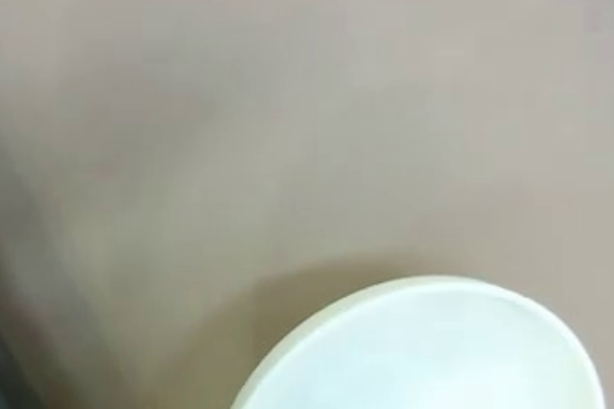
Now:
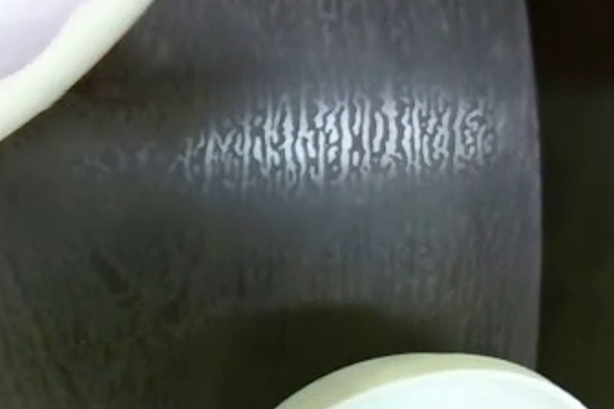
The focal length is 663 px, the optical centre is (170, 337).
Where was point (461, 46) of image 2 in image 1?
out of view
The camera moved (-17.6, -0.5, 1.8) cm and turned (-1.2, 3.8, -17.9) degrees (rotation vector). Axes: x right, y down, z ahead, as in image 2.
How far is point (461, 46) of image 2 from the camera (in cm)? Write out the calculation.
In image 1: out of view, so can't triangulate
Depth ≈ 14.9 cm
